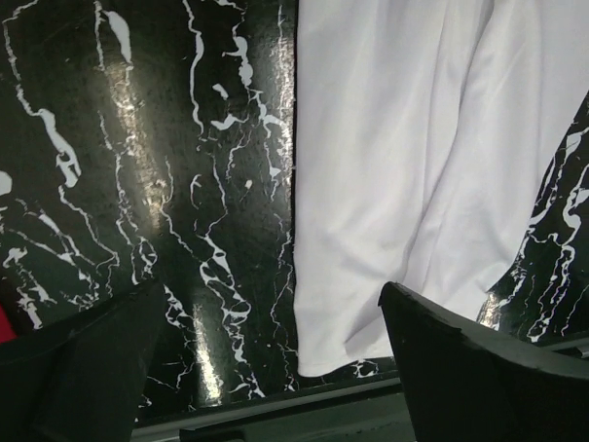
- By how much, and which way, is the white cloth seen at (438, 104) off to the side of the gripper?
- 116 millimeters right.
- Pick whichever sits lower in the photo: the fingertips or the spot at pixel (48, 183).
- The fingertips.
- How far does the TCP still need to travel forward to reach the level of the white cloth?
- 168 millimeters.
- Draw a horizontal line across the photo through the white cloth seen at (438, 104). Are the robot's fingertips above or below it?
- Below.
